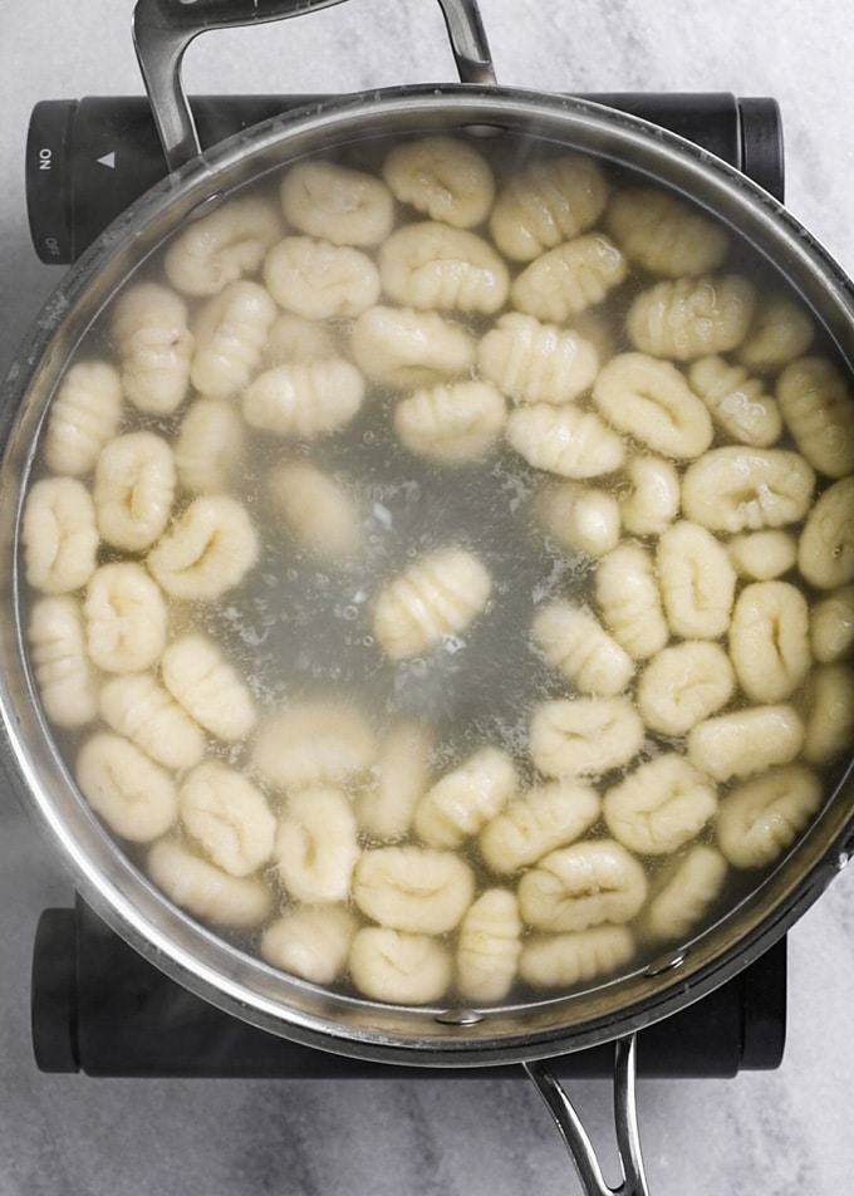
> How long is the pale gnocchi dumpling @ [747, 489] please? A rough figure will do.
36 mm
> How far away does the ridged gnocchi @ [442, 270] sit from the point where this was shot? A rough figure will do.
563 mm
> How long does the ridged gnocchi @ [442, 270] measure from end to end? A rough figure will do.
37 mm
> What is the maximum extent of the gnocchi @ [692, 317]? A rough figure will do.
36 mm
